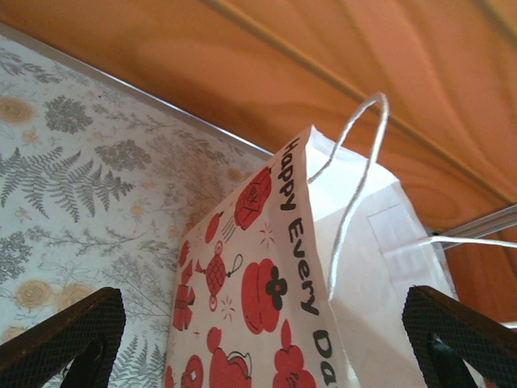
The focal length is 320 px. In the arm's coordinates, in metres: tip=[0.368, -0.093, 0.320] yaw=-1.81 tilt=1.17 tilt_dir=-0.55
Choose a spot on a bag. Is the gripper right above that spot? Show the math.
Bag: pixel (242, 307)
Where the gripper would land: (82, 377)
Gap right in the image: about 0.080 m
Gap up in the image: about 0.042 m
Image right, in the arm's axes = (cos(yaw), sin(yaw)) = (cos(-1.81), sin(-1.81)) = (-0.237, -0.972)
Image up, in the arm's axes = (-sin(yaw), cos(yaw)) = (0.972, -0.237)
Move = gap right * image right + gap up * image up = 0.080 * (-0.237, -0.972) + 0.042 * (0.972, -0.237) = (0.022, -0.088) m
New position = tip + move = (0.368, -0.093) + (0.022, -0.088) = (0.390, -0.181) m
Distance to move = sqrt(0.022^2 + (-0.088)^2) = 0.091 m
Lined up (within 0.02 m)? 0.091 >= 0.02, so no
